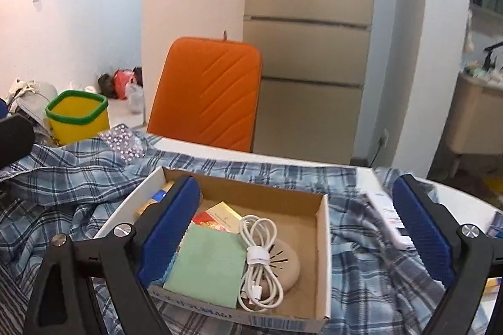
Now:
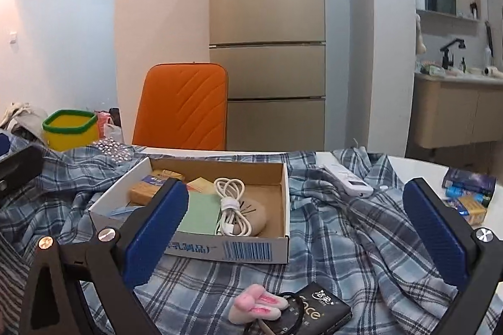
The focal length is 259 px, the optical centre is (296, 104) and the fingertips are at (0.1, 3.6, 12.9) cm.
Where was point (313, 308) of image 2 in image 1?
out of view
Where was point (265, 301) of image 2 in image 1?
out of view
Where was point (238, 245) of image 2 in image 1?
[267, 320]
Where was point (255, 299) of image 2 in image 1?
out of view
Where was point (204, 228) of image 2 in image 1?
[226, 288]
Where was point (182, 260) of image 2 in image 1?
[197, 316]
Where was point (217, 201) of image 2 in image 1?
[242, 247]
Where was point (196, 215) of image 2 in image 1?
[217, 265]
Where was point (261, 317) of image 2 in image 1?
out of view
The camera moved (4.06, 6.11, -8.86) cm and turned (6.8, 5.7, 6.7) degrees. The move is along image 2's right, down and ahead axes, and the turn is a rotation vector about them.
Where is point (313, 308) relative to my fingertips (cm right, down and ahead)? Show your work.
In image 1: out of view, so can't triangulate
Depth ≈ 16.1 cm
Right of the camera ≈ 1.4 cm
Down from the camera ≈ 16.6 cm
Offset = (right, down, depth) − fingertips = (1.4, 16.6, 16.1) − (0.1, 3.6, 12.9) = (1.3, 13.0, 3.2) cm
If I closed now, would that point be between the fingertips? no
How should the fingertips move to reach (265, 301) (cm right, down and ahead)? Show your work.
In image 1: out of view, so can't triangulate
Depth ≈ 16.2 cm
Right of the camera ≈ -2.5 cm
Down from the camera ≈ 15.8 cm
Offset = (right, down, depth) − fingertips = (-2.5, 15.8, 16.2) − (0.1, 3.6, 12.9) = (-2.6, 12.2, 3.3) cm
If I closed now, would that point be between the fingertips? no
